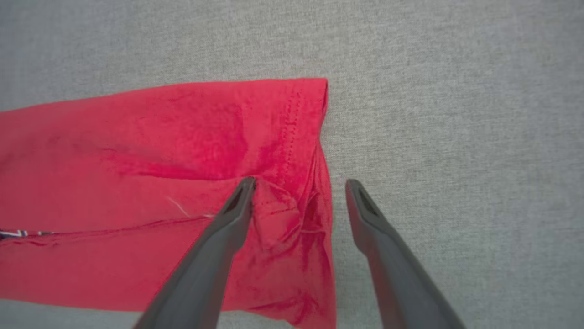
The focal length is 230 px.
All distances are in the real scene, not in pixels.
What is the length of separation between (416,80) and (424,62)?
0.44 inches

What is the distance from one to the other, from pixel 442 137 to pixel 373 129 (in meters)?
0.036

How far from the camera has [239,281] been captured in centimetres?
12.4

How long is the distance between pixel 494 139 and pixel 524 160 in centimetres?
1.9

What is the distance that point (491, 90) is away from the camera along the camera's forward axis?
11.7 centimetres

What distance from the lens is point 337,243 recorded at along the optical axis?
0.128m

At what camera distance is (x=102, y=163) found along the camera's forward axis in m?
0.142

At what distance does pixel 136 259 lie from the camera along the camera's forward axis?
0.456 feet

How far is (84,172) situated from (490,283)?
9.94 inches

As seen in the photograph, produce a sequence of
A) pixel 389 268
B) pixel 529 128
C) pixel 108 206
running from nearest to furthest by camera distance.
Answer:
pixel 389 268 → pixel 529 128 → pixel 108 206

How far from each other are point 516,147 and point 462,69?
0.051m

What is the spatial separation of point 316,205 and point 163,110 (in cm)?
10.6

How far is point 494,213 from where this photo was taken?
0.114 metres

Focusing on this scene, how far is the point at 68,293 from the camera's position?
14.9 centimetres

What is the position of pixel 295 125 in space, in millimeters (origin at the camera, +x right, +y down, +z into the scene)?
(2, -20, 121)

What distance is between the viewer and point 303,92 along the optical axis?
122 mm

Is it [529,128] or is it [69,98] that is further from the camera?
[69,98]

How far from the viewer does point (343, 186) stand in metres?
0.127

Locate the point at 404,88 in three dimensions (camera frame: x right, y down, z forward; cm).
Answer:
(6.3, -4.2, 12.4)

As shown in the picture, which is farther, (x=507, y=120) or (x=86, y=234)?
(x=86, y=234)

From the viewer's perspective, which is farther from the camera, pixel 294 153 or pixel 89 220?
pixel 89 220

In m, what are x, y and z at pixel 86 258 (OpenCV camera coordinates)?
(-0.139, 0.064, 0.145)

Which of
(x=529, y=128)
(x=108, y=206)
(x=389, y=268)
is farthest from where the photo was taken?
(x=108, y=206)
